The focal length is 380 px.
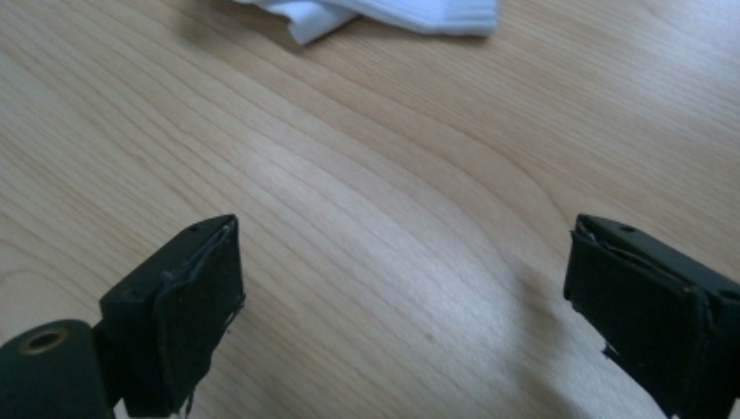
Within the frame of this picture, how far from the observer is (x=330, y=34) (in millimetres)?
165

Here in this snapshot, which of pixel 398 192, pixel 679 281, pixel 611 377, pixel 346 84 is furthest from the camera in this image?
pixel 346 84

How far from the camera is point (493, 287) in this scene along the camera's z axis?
11.5 cm

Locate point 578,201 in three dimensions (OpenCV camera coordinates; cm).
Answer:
(6.9, -0.2, 12.4)

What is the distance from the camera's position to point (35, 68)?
17.1 centimetres

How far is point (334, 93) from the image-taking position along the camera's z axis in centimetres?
15.1

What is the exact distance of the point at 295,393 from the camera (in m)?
0.107

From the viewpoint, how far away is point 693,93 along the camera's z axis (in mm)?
138

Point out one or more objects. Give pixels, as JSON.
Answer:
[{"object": "white cloth", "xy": [384, 16]}]

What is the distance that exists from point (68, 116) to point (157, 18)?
2.42 inches

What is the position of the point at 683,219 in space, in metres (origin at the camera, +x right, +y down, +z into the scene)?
(0.100, 0.003, 0.119)

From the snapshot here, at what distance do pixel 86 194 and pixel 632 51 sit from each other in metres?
0.217

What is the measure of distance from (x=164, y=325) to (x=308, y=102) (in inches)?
4.29

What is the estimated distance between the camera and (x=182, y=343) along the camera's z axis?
0.066m

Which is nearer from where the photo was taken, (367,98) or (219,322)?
(219,322)

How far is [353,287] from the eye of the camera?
0.119 metres

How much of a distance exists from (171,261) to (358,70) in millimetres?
113

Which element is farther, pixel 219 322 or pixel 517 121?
pixel 517 121
